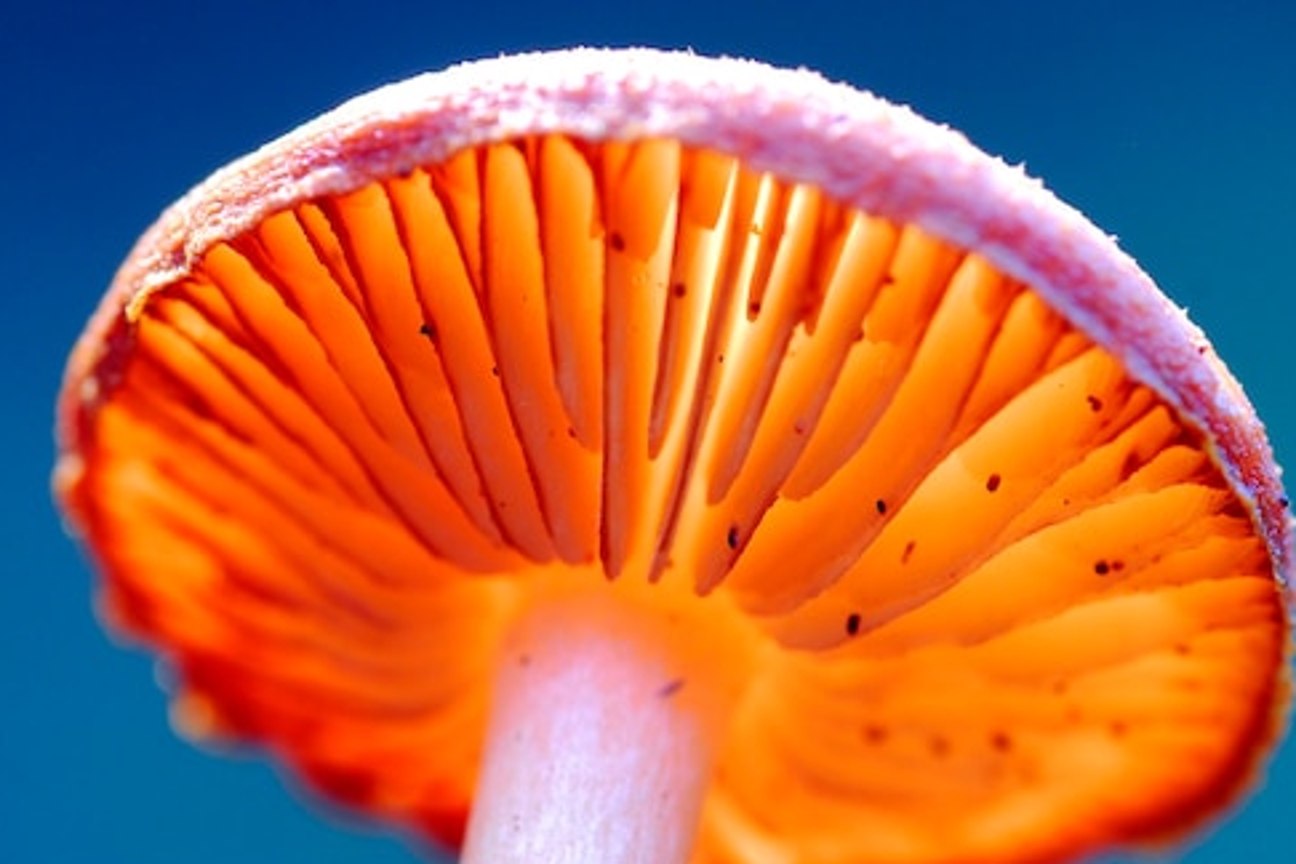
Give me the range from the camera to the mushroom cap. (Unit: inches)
Estimated at 2.4 inches.
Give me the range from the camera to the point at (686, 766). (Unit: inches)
Estimated at 2.6 inches.
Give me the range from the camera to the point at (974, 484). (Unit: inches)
Estimated at 2.4 inches.
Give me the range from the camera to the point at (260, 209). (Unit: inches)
Estimated at 2.2 inches.
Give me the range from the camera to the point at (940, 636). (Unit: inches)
Estimated at 2.6 inches.
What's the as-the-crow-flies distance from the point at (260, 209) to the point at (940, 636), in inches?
About 0.8 inches, straight-line.
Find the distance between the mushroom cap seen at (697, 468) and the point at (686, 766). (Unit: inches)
Roughly 0.3 inches.
